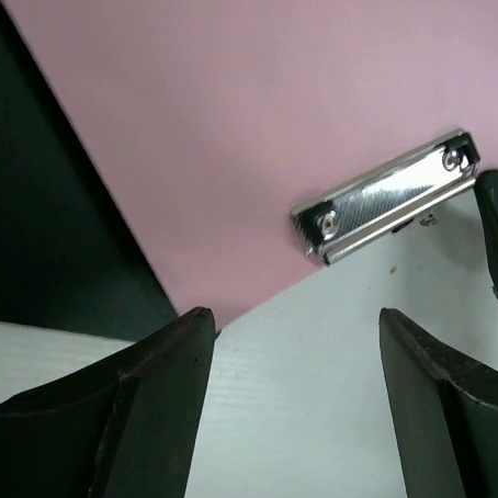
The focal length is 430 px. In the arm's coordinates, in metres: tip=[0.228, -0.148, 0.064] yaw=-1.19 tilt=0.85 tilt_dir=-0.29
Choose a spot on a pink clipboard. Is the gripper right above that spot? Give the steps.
Pink clipboard: pixel (217, 112)
Where the gripper would land: (245, 289)
Gap right in the picture: about -0.009 m
Gap up in the picture: about 0.069 m
Picture right, in the arm's axes = (cos(yaw), sin(yaw)) = (cos(-1.19), sin(-1.19)) = (0.372, -0.928)
Picture up, in the arm's axes = (-sin(yaw), cos(yaw)) = (0.928, 0.372)
Move = gap right * picture right + gap up * picture up = -0.009 * (0.372, -0.928) + 0.069 * (0.928, 0.372) = (0.061, 0.034) m
New position = tip + move = (0.228, -0.148) + (0.061, 0.034) = (0.289, -0.114) m
Distance to move = sqrt(0.061^2 + 0.034^2) = 0.070 m
Lined up (within 0.02 m)? 0.070 >= 0.02, so no
